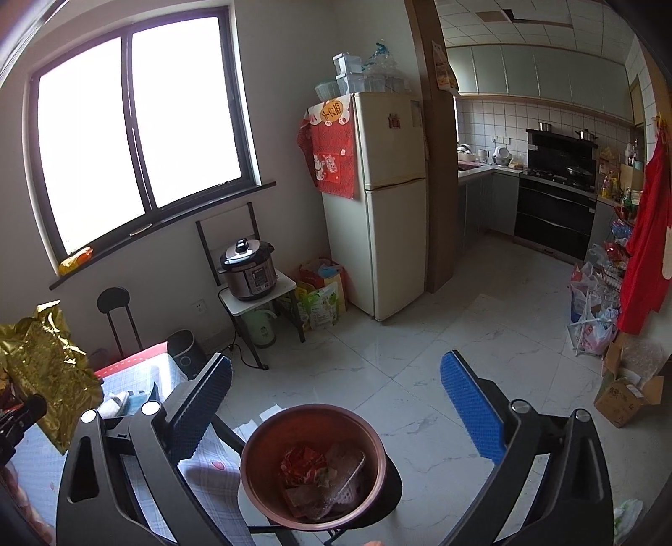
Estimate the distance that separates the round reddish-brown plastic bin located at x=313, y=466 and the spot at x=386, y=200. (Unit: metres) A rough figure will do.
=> 1.2 meters
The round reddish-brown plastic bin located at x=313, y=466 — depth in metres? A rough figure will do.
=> 0.5 meters
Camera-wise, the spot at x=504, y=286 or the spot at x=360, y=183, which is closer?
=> the spot at x=360, y=183
